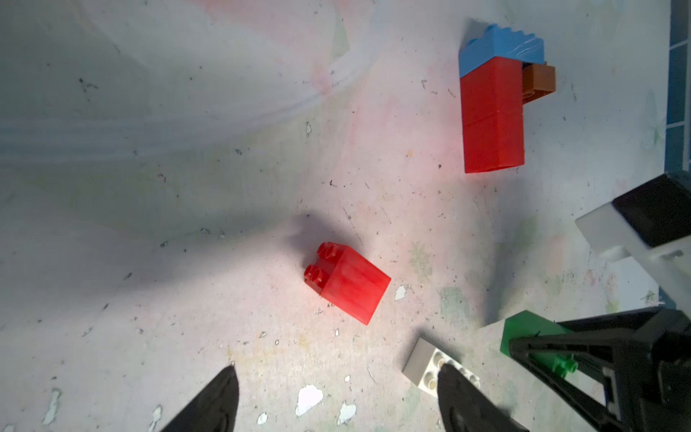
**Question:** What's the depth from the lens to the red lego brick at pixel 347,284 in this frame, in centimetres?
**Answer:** Somewhere near 14.2 cm.

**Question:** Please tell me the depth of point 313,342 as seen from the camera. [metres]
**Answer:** Somewhere near 0.168 m.

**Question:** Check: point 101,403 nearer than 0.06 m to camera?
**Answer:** no

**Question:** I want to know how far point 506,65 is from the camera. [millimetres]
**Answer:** Around 187 mm.

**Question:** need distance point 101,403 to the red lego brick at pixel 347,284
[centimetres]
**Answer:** They're about 14.0 cm apart.

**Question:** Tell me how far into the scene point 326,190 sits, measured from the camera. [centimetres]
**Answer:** 16.7 cm.

